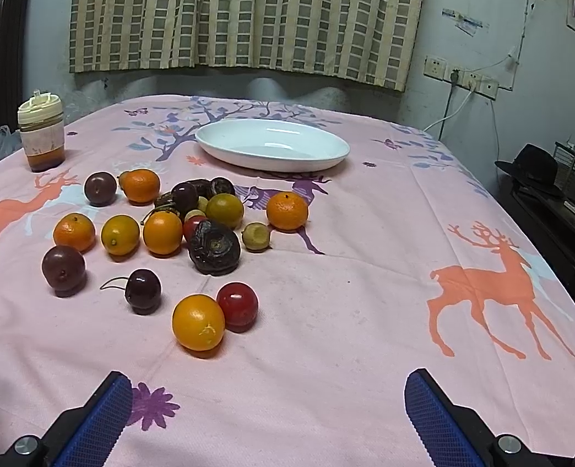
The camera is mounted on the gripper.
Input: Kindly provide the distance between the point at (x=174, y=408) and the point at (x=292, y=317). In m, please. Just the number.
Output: 0.115
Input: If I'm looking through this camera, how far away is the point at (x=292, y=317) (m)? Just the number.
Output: 0.243
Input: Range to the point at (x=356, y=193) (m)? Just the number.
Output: 0.462
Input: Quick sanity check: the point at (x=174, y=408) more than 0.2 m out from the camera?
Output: No
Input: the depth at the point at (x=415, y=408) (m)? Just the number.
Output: 0.095
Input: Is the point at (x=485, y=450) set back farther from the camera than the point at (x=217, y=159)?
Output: No
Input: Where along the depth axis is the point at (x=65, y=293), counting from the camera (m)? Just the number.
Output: 0.233
